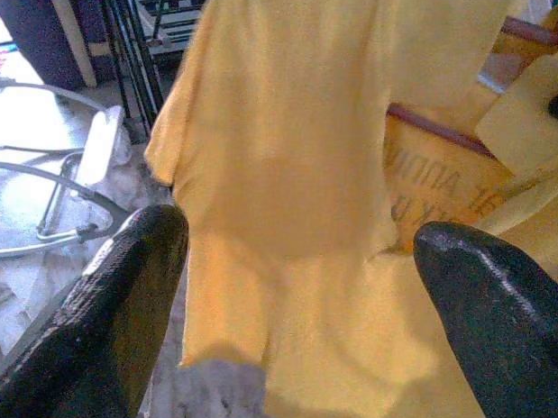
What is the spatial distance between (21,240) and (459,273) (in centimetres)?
111.4

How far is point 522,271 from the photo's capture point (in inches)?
2.72

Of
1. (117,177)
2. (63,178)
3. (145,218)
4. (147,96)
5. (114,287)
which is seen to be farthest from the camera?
(117,177)

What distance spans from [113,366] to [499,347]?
6.9 cm

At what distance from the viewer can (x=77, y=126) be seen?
124.4 centimetres

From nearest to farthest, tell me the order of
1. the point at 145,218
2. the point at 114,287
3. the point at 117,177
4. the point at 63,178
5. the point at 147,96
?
1. the point at 114,287
2. the point at 145,218
3. the point at 147,96
4. the point at 63,178
5. the point at 117,177

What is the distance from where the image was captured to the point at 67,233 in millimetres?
942

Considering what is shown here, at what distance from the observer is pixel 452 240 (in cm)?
8.6

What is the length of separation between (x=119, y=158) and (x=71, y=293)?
0.976 meters

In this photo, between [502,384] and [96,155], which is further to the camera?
[96,155]

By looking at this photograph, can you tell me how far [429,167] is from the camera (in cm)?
23.0

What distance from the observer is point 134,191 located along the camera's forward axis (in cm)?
106.2

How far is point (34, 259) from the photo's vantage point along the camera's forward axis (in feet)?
2.990

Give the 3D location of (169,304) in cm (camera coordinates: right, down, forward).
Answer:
(-2.7, 2.4, 9.1)

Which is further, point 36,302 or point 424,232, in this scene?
point 36,302

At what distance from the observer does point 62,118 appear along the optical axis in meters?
1.266

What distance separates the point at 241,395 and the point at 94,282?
0.772 meters

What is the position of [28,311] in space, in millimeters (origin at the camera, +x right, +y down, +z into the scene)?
(-570, 233, 832)

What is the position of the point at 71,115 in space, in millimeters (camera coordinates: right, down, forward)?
(-724, -326, 1281)

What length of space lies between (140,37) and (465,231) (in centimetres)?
68.5

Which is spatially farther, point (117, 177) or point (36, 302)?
point (117, 177)

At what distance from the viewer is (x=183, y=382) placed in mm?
752
